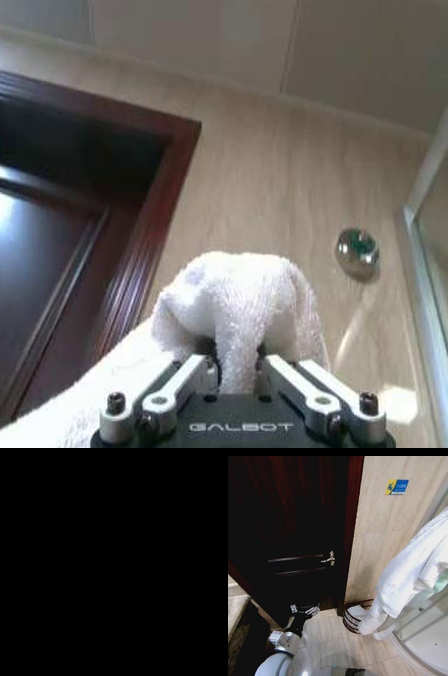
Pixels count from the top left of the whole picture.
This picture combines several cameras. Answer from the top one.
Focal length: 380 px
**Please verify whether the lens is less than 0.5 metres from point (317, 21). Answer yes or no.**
no

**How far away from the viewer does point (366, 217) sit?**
0.866 metres

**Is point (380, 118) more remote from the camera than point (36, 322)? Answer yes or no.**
yes

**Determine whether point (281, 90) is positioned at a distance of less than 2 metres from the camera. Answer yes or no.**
yes

